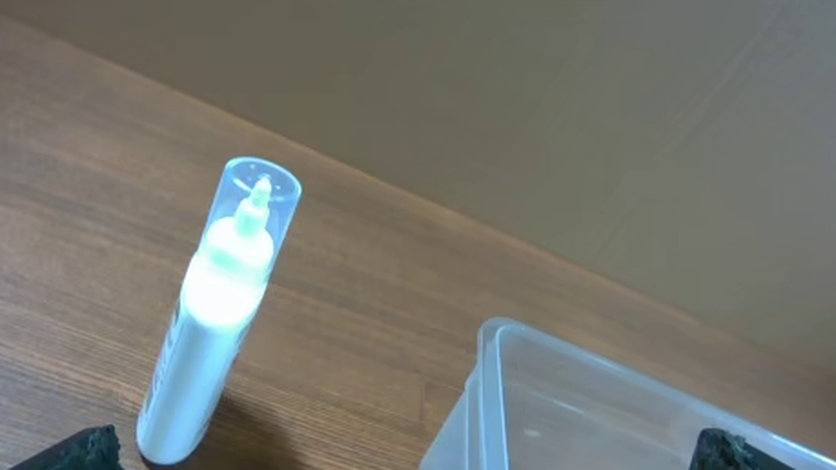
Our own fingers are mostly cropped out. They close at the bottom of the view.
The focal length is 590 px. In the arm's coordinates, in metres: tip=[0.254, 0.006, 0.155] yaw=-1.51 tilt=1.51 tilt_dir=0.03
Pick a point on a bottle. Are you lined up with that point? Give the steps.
Bottle: at (255, 201)
Where the gripper would land if lowered straight down: below the picture
Gap right in the picture ≈ -0.044 m
Gap up in the picture ≈ 0.135 m
Picture right, in the arm's axes = (cos(yaw), sin(yaw)) = (cos(-1.51), sin(-1.51)) = (0.061, -0.998)
Picture up, in the arm's axes = (-sin(yaw), cos(yaw)) = (0.998, 0.061)
Move = gap right × picture right + gap up × picture up = -0.044 × (0.061, -0.998) + 0.135 × (0.998, 0.061) = (0.132, 0.052) m
New position = tip + move = (0.254, 0.006) + (0.132, 0.052) = (0.386, 0.058) m
Length of the move = √(0.132² + 0.052²) = 0.142 m
Lined up (within 0.02 m)? 0.142 ≥ 0.02, so no
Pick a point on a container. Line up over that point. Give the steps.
Container: at (556, 463)
Where the gripper would land if lowered straight down: below the picture
Gap right in the picture ≈ 0.148 m
Gap up in the picture ≈ 0.150 m
Picture right, in the arm's axes = (cos(yaw), sin(yaw)) = (cos(-1.51), sin(-1.51)) = (0.061, -0.998)
Picture up, in the arm's axes = (-sin(yaw), cos(yaw)) = (0.998, 0.061)
Move = gap right × picture right + gap up × picture up = 0.148 × (0.061, -0.998) + 0.150 × (0.998, 0.061) = (0.159, -0.139) m
New position = tip + move = (0.254, 0.006) + (0.159, -0.139) = (0.413, -0.133) m
Length of the move = √(0.159² + (-0.139)²) = 0.211 m
Lined up before the move (within 0.02 m)? 0.211 ≥ 0.02, so no
